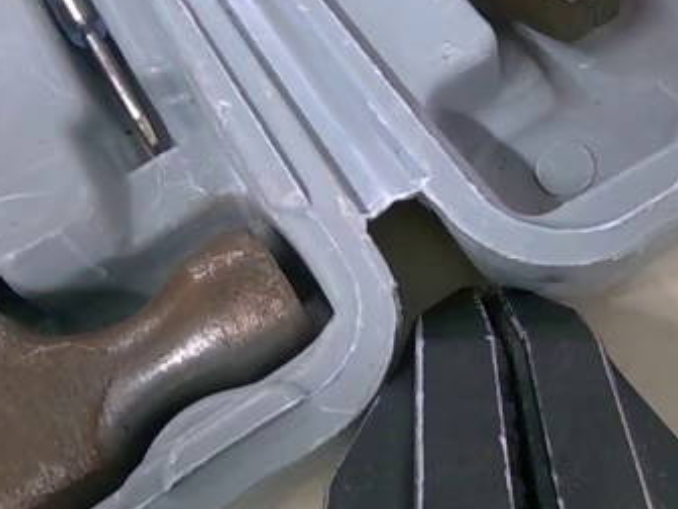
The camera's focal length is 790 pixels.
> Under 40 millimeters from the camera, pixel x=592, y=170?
no
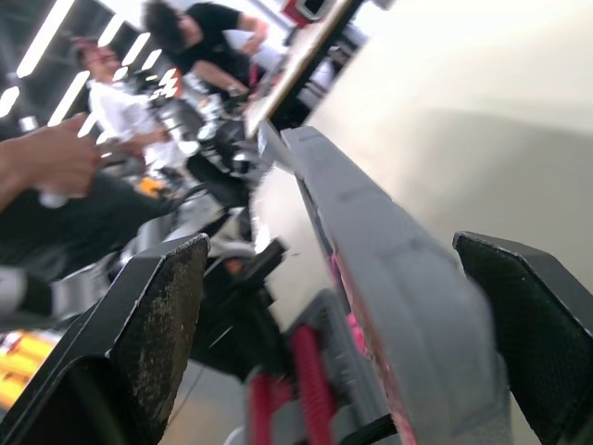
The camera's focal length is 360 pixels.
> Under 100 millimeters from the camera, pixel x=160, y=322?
yes
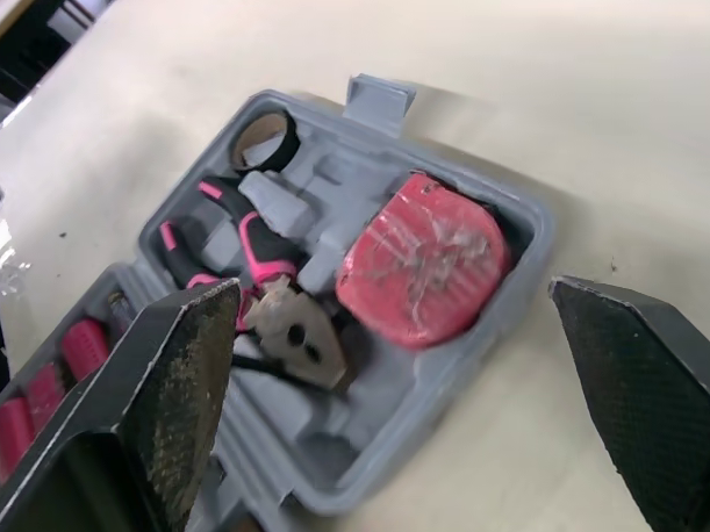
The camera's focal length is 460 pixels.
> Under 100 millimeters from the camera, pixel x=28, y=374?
no
